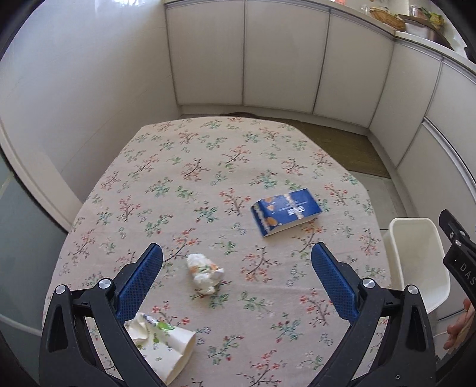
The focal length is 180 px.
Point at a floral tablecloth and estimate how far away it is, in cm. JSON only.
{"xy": [208, 167], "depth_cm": 35.6}
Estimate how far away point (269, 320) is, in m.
0.193
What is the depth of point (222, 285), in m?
0.224
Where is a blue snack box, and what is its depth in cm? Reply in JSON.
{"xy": [286, 214], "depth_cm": 27.4}
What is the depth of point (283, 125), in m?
0.468
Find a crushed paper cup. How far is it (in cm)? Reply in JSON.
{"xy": [162, 344], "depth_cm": 13.5}
